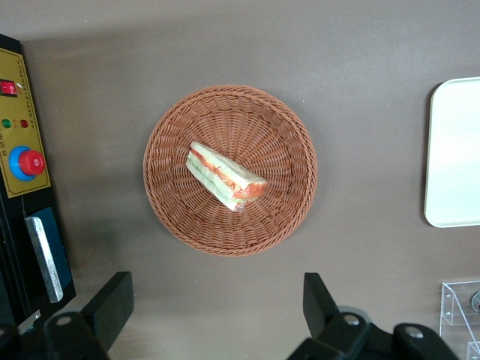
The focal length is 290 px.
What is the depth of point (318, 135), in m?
0.523
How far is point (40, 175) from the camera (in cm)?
52.2
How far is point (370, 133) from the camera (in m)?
0.518
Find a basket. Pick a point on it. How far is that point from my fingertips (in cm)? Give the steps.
Where the fingertips would meet: at (220, 277), depth ≈ 16.3 cm
Basket: at (172, 217), depth ≈ 52.3 cm
Ahead = object depth - fingertip depth = 52.3 - 16.3 = 36.0 cm
Right of the fingertips ≈ -11.2 cm
Down from the fingertips ≈ 0.9 cm
Distance = √(ahead² + right² + down²) = √(36.0² + (-11.2)² + 0.9²) = 37.7 cm
